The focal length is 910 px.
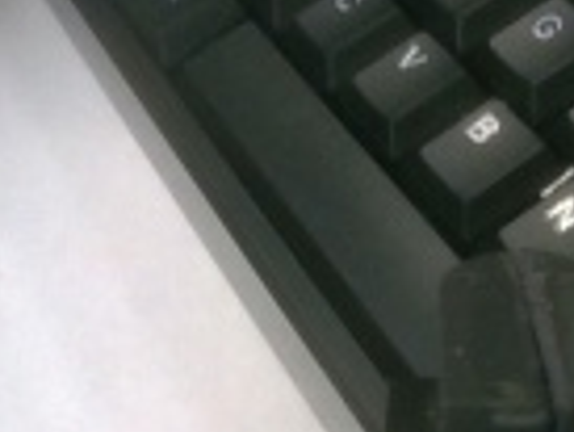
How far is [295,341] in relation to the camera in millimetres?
141

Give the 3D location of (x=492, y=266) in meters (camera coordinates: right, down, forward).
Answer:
(0.021, 0.005, 0.092)

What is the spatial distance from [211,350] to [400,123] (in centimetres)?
4.6

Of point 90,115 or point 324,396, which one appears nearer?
point 324,396

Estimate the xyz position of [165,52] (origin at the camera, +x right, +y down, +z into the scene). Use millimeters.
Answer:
(-20, -28, 163)

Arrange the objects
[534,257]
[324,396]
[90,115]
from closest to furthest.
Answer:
[534,257] < [324,396] < [90,115]

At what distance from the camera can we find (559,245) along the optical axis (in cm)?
11.4

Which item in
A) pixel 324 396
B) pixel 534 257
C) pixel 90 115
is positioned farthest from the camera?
pixel 90 115

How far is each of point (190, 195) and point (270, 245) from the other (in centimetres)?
3.3

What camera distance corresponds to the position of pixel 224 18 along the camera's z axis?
6.36 inches

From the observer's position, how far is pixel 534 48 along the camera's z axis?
13.3cm

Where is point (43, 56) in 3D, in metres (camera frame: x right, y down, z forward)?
(-0.049, -0.032, 0.199)

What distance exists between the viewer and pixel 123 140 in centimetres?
17.8

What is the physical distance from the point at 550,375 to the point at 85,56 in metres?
0.144

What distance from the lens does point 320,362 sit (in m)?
0.125

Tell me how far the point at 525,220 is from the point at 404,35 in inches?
1.69

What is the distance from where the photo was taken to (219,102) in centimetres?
15.1

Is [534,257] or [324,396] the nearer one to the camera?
[534,257]

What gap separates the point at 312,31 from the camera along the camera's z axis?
151 millimetres

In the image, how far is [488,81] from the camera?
0.138 m

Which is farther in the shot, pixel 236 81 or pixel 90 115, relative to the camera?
pixel 90 115

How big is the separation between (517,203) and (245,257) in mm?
50

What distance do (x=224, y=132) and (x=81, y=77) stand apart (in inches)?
2.14
